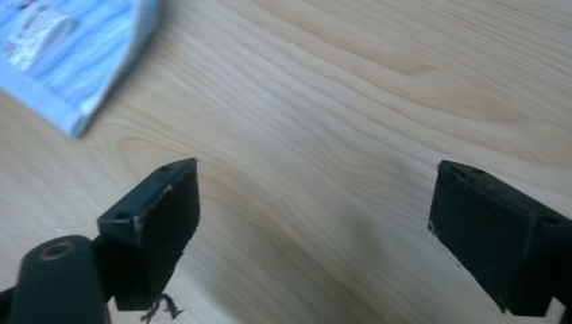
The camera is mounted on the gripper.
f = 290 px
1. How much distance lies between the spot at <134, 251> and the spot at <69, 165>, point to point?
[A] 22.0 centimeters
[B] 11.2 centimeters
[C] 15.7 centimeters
[B]
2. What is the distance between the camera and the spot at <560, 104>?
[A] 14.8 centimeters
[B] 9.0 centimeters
[A]
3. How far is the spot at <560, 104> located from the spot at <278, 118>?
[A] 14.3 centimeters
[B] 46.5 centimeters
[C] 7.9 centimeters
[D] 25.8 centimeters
[A]
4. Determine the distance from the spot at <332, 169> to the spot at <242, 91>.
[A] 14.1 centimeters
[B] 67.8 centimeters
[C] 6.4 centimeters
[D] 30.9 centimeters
[C]
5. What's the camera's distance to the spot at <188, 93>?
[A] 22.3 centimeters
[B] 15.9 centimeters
[B]
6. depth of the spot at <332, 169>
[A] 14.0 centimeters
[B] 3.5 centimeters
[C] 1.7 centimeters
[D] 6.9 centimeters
[A]
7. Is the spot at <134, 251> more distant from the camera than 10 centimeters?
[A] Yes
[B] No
[B]
